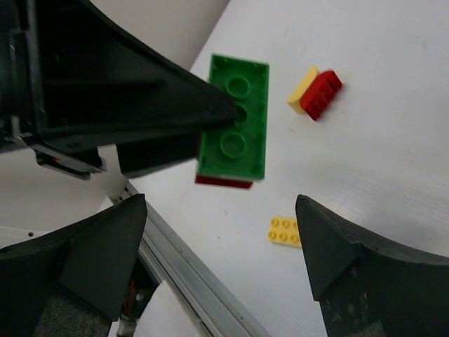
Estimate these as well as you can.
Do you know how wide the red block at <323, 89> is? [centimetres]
Just about 3.4 centimetres.
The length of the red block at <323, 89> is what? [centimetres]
around 6.1 centimetres
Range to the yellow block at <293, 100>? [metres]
That's 0.385 metres.
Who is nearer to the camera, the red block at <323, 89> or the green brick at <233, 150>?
The green brick sits closer.
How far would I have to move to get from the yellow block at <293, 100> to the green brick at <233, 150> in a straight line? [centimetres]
roughly 28.0 centimetres
